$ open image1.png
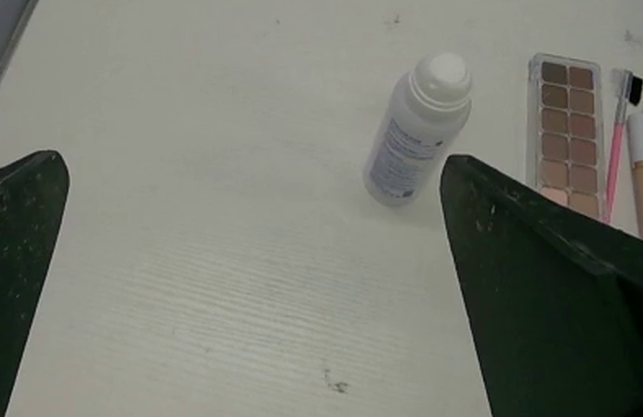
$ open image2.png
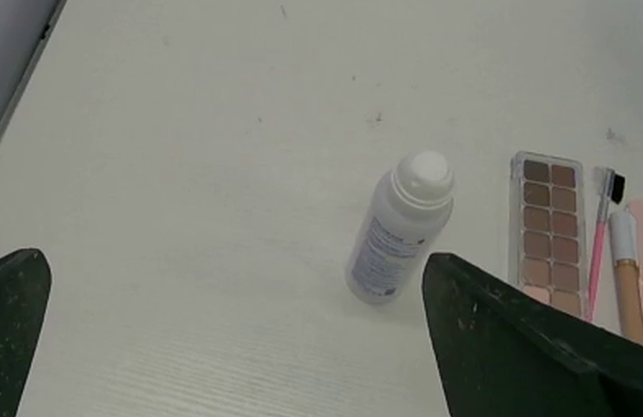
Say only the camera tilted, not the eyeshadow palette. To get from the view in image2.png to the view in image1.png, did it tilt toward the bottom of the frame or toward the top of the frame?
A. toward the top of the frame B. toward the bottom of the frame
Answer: B
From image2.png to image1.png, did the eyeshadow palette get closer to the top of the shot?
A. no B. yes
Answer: B
